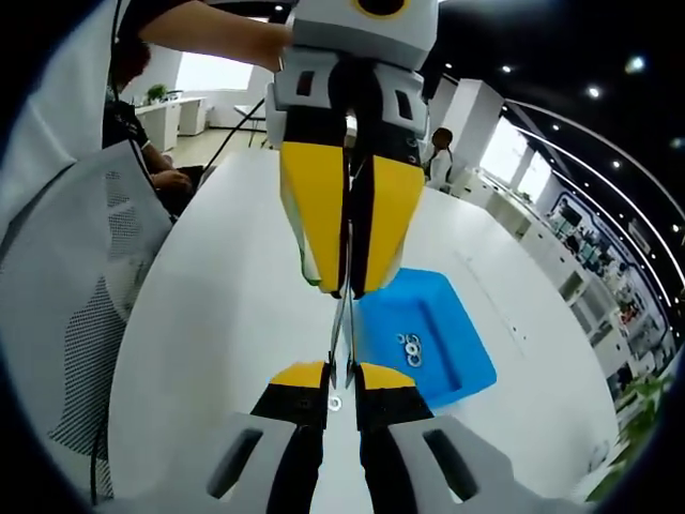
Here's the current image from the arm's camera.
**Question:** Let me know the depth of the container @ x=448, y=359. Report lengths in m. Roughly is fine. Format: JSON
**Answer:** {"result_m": 0.25}

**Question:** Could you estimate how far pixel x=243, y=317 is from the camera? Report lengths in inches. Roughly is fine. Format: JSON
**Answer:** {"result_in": 9}

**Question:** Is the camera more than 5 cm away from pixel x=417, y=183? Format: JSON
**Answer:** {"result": true}

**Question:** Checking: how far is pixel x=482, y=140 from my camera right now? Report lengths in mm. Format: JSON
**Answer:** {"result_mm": 3276}

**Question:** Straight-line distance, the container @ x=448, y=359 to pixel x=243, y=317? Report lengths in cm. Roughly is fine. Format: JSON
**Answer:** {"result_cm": 25}

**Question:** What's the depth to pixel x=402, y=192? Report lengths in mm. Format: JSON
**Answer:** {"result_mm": 76}

